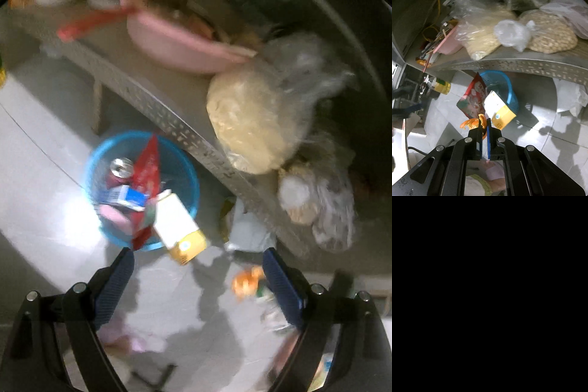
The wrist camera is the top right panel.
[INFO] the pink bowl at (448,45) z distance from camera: 31.1 cm
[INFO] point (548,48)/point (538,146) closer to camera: Point (548,48)
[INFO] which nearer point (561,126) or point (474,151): Point (474,151)
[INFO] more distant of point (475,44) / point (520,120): Point (520,120)
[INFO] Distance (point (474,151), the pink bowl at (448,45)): 38.9 cm
